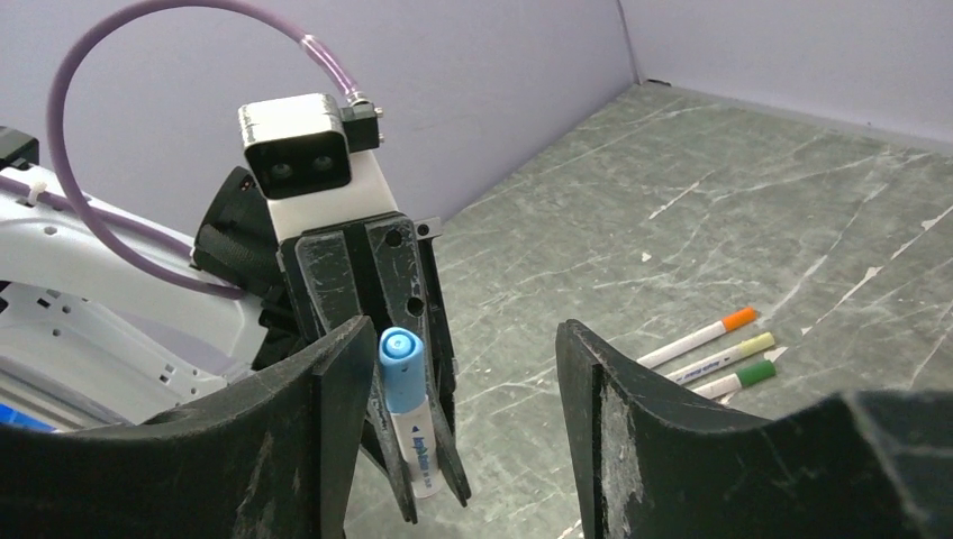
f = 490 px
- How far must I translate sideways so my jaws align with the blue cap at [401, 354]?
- Left: 1.7 centimetres.
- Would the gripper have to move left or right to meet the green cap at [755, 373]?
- Right.
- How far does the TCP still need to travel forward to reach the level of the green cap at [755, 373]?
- About 11.4 centimetres.
